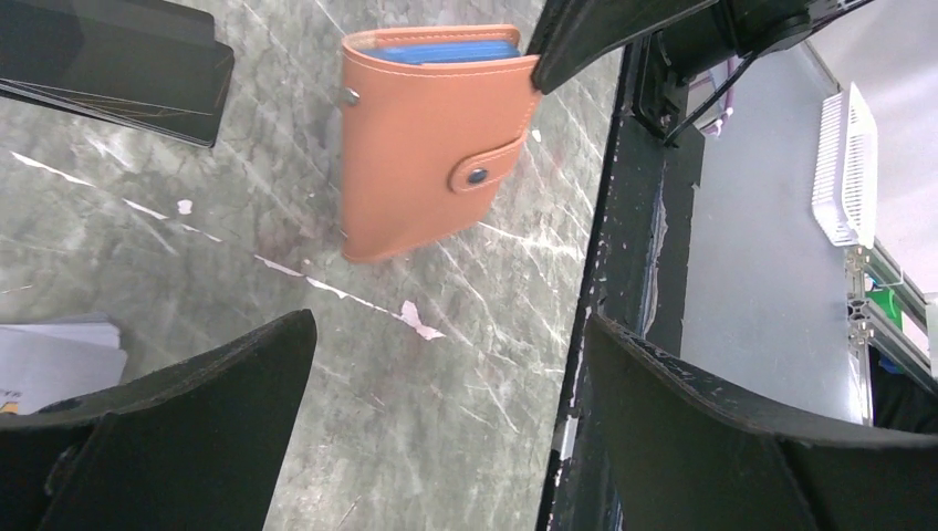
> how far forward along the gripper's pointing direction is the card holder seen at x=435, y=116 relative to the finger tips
7.2 centimetres
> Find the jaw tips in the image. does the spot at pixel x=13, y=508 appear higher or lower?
lower
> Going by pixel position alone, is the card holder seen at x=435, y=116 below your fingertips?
no
